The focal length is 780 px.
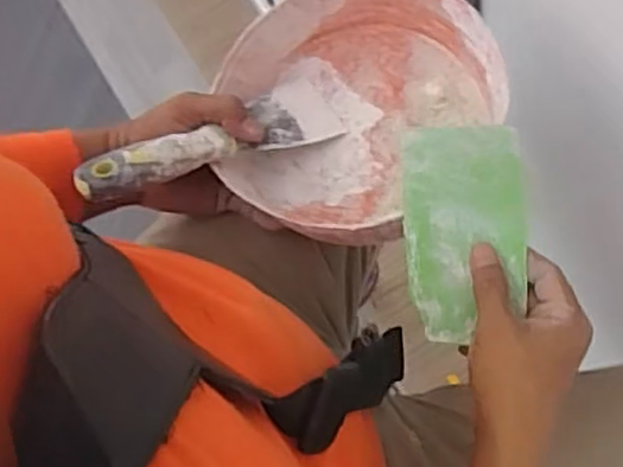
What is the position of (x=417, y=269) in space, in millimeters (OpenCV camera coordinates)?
(69, 24, 514)

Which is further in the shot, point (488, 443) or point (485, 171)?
point (485, 171)

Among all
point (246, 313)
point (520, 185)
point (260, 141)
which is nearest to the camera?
point (246, 313)

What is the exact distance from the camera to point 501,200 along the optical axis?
50.6cm

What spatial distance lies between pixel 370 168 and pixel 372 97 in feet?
0.209

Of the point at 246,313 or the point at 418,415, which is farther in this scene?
the point at 418,415

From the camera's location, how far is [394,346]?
19.78 inches

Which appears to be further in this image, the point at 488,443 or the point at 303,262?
the point at 303,262

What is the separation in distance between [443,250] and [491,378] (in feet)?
0.304

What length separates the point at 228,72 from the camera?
0.605 meters

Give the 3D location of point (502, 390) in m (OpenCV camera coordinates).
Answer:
(0.113, 0.095, 0.459)

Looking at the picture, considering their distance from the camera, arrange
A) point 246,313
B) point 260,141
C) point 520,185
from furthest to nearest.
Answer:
point 260,141
point 520,185
point 246,313

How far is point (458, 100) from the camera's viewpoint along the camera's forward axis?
0.594 m

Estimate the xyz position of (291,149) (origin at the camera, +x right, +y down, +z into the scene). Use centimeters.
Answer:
(-1.5, -6.4, 61.6)

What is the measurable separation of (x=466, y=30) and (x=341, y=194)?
0.509 ft

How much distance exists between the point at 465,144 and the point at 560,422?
252 mm

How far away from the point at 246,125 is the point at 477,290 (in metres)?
0.211

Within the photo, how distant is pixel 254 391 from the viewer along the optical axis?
360 mm

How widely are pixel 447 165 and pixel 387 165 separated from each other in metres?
0.091

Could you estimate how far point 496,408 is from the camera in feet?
1.501

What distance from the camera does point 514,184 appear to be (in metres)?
0.506

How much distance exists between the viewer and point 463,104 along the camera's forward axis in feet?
1.952

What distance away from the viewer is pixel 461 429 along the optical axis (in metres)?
0.608
